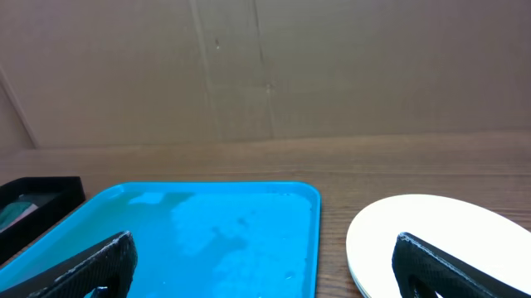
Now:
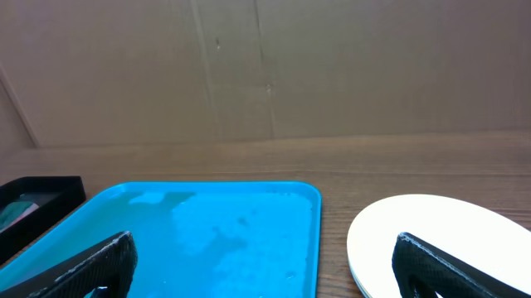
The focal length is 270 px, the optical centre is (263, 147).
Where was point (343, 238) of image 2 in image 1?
[342, 238]
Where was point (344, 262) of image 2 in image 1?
[343, 262]
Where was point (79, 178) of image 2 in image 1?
[78, 178]
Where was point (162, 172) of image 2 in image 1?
[161, 172]
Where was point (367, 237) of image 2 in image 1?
[366, 238]
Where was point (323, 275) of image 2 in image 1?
[322, 275]
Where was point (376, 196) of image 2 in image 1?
[375, 196]
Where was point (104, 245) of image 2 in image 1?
on the gripper
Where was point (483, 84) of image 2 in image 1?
[482, 84]
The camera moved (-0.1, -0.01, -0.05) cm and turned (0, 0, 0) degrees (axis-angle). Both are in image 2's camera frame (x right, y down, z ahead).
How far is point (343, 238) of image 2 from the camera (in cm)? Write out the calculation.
Match in image 1: (342, 238)
Lens distortion: small
Corrected for the turn = (342, 238) rotated by (0, 0, 0) degrees = (342, 238)
Shift in x = 342 − 343 = -1 px, too small to triangulate
Depth ≈ 33.6 cm
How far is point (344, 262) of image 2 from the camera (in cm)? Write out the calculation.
Match in image 1: (343, 262)
Lens distortion: small
Corrected for the turn = (343, 262) rotated by (0, 0, 0) degrees = (343, 262)
Shift in x = 343 − 344 = -1 px, too small to triangulate
Depth ≈ 30.2 cm
